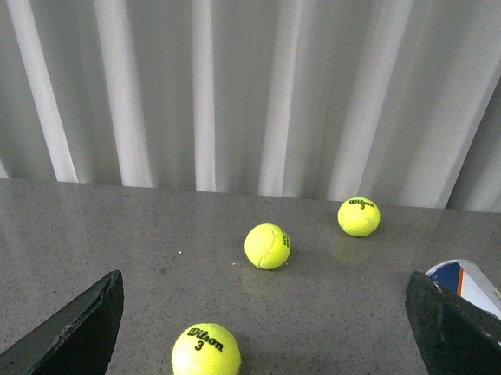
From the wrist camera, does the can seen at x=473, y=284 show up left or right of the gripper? right
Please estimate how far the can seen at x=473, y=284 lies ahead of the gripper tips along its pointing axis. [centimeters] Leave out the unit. 17.0
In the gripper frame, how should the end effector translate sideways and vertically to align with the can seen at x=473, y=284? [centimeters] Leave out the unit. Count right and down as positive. 22.3, 15.3
